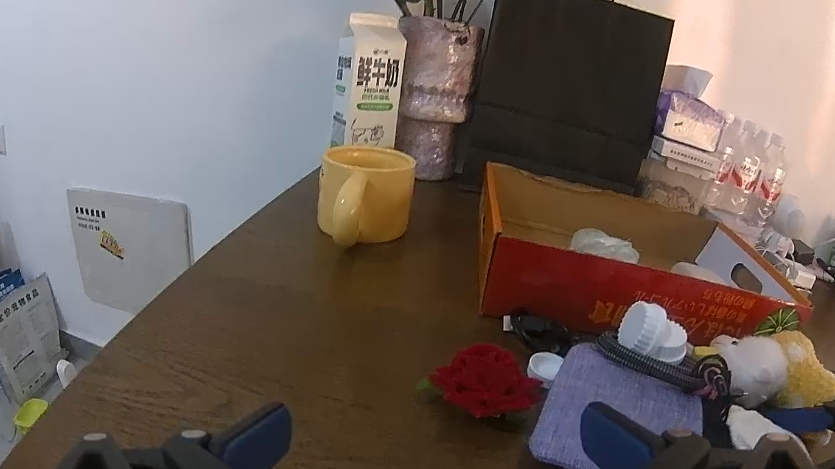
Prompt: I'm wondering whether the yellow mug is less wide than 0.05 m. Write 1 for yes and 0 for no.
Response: 0

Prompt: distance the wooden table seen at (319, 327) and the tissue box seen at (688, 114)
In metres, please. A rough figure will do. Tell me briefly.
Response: It comes to 0.56 m.

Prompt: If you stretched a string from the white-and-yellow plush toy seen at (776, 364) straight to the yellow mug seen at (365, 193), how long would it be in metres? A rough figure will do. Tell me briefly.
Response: Straight line: 0.38 m.

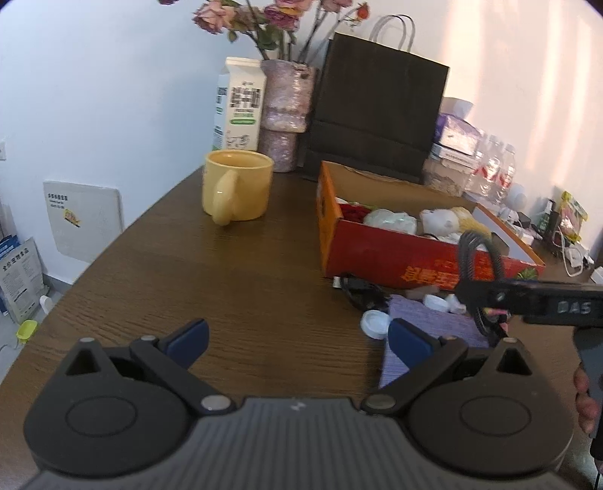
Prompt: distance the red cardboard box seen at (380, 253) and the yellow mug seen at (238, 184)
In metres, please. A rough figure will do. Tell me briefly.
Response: It comes to 0.19 m.

